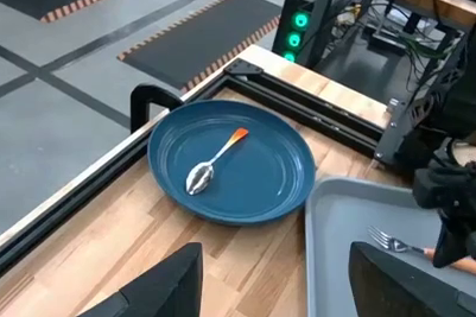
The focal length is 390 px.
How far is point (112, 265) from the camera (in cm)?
46.1
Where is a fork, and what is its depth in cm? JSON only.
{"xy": [387, 240], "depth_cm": 56.2}
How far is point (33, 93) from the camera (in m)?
1.963
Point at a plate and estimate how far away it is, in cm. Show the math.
Position in the image: (262, 181)
Opposite edges: (150, 163), (313, 163)
Size in the image = 313 - 150 = 163 px
Real size ~ 24.5 cm
Depth = focal length * real size / size in the image = 390 * 24.5 / 163 = 58.6 cm
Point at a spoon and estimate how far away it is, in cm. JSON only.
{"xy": [202, 172], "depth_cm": 56.7}
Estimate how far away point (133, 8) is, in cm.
271.8
